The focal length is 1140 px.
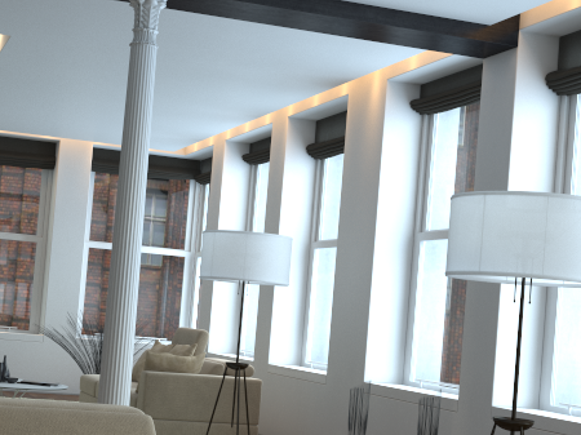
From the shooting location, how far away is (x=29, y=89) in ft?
33.9

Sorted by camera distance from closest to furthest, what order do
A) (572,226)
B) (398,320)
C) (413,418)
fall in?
(572,226) < (413,418) < (398,320)

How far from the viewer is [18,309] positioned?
13.5 metres

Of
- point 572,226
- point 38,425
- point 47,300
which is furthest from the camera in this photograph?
point 47,300

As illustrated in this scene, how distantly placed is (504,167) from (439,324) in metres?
1.63

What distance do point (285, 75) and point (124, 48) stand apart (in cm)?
133

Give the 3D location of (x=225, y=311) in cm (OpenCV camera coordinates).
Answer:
(-71, 103, 1247)

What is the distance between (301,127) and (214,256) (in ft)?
8.75

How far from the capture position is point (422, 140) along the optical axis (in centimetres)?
903

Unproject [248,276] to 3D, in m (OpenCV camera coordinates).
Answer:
(-0.31, 0.44, 8.50)

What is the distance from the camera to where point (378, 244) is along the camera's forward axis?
8.87 m

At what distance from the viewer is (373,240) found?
8.87 meters

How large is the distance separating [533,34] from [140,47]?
8.19 feet

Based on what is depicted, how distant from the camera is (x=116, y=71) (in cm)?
930

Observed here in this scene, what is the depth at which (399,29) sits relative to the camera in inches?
277

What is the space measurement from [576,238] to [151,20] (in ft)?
9.23

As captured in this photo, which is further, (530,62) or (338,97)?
(338,97)

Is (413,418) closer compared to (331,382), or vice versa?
(413,418)

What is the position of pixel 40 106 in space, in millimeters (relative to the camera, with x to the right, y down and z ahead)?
(-2466, -1100, 11187)

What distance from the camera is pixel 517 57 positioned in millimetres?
7301

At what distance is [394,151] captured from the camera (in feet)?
29.4

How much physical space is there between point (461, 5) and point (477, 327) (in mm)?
1997

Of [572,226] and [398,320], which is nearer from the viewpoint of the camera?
[572,226]
